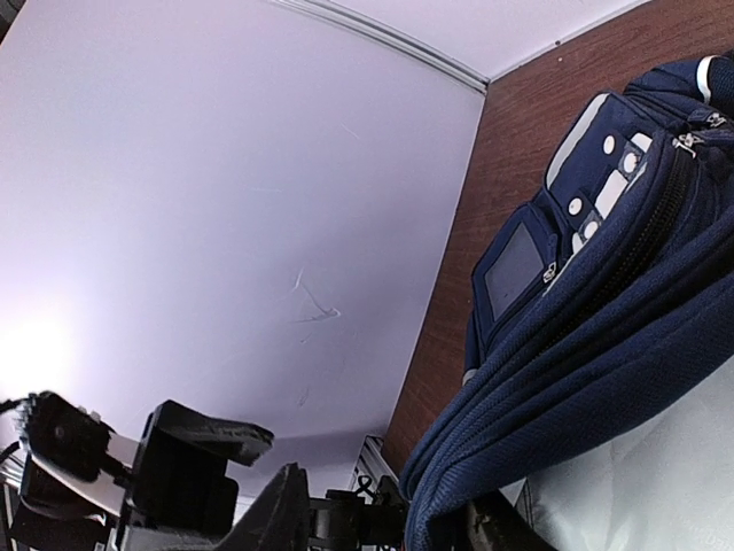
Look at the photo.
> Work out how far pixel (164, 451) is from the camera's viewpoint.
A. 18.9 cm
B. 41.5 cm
A. 18.9 cm
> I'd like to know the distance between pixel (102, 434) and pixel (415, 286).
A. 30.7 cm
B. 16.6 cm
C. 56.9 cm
C. 56.9 cm
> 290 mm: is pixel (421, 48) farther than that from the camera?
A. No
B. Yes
B. Yes
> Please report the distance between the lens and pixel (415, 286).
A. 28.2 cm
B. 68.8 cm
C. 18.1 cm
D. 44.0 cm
B. 68.8 cm
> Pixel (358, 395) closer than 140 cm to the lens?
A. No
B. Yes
B. Yes
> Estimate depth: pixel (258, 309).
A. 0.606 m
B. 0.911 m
A. 0.606 m
